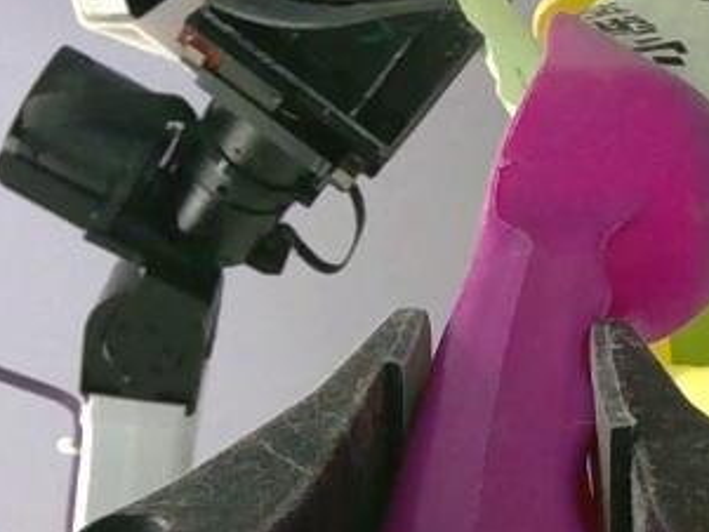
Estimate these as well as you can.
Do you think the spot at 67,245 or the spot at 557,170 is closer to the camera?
The spot at 557,170.

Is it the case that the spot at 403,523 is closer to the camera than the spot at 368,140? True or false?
true

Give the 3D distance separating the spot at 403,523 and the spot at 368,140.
342 mm

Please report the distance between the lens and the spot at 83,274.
Roughly 984 mm from the viewpoint.

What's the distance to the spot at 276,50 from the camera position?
437 mm, roughly.

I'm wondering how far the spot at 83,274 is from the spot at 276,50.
It's about 592 mm.

